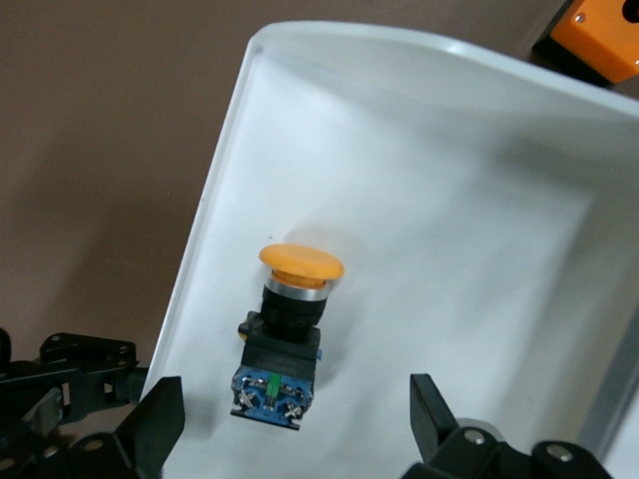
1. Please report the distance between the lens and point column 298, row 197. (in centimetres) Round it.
20cm
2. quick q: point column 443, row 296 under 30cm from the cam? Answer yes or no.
yes
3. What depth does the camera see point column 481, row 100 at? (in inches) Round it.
6in
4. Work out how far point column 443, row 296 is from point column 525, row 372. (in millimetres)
58mm
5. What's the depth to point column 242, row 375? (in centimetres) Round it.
17cm
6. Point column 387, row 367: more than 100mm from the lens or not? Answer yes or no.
yes
